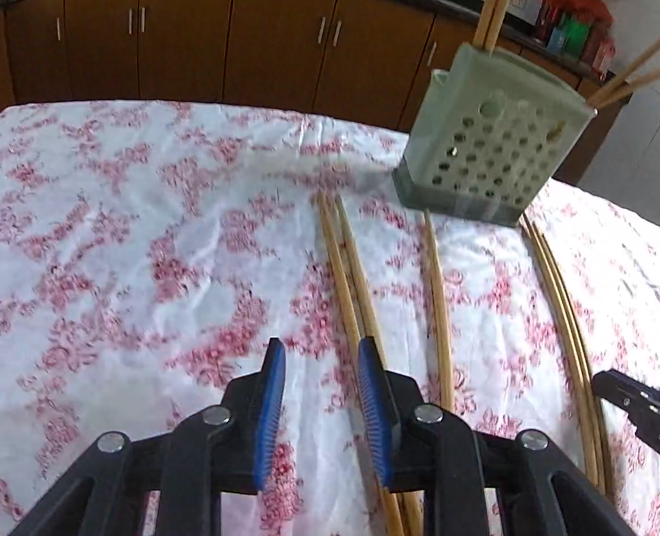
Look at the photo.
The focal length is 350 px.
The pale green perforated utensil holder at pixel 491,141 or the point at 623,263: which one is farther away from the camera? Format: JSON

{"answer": "point at 623,263"}

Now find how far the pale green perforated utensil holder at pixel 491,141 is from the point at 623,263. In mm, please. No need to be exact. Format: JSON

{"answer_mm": 292}

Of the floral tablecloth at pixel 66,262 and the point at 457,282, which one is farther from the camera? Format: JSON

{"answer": "point at 457,282"}

